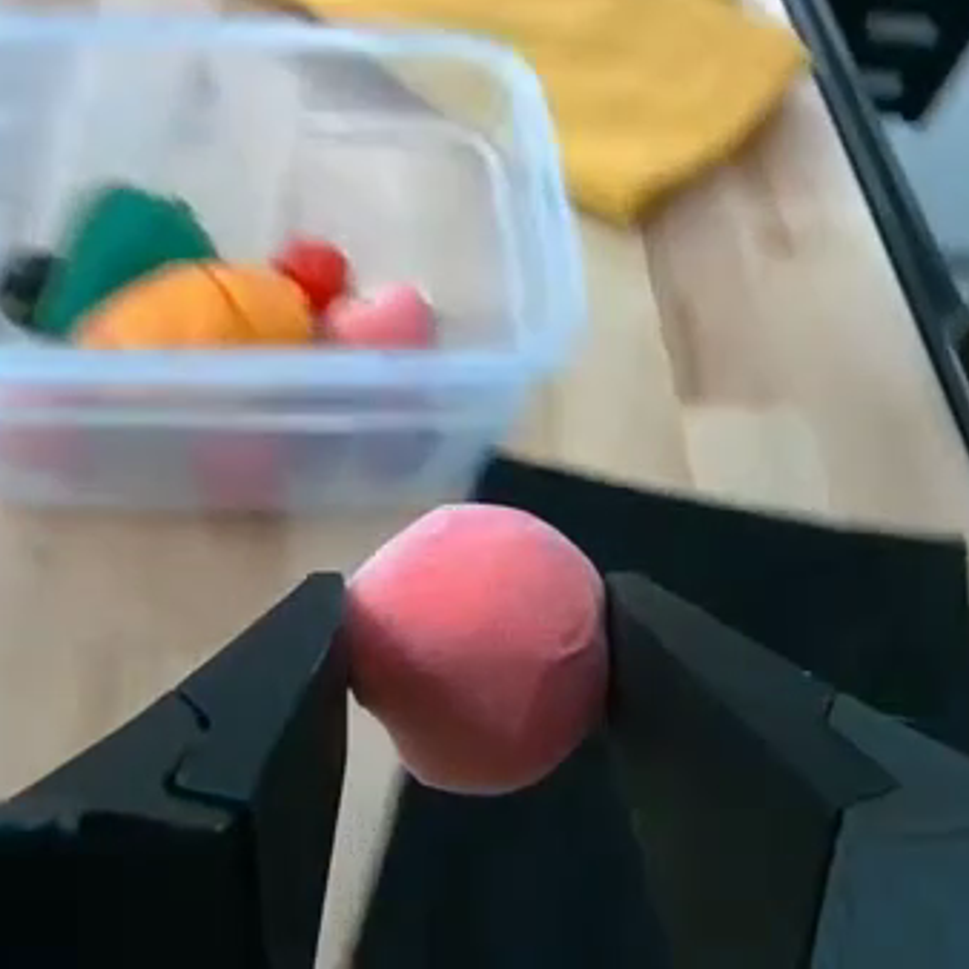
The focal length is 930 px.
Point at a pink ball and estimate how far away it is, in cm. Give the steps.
Pixel: (477, 649)
Edge pixels: (475, 506), (475, 792)
Size in pixels = 792 − 506 = 286 px
True size ≈ 3.0 cm
Distance = focal length × true size / size in pixels = 930 × 3.0 / 286 = 9.8 cm
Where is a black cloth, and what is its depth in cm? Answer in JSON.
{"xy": [508, 893], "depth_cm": 21.3}
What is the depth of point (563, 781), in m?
0.23
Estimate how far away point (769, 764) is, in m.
0.07
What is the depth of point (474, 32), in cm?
38.4
